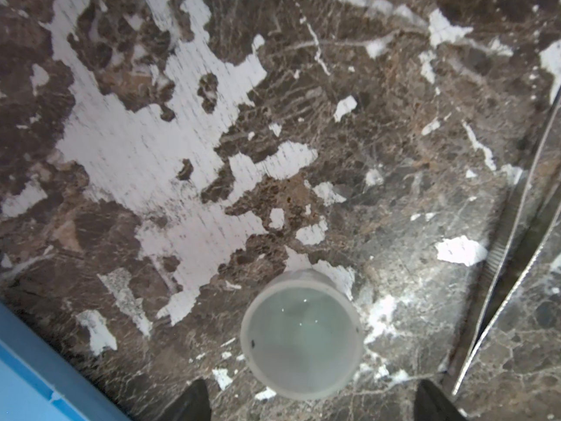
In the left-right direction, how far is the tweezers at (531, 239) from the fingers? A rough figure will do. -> right: 0.10 meters
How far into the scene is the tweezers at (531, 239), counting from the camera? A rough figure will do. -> 0.13 meters
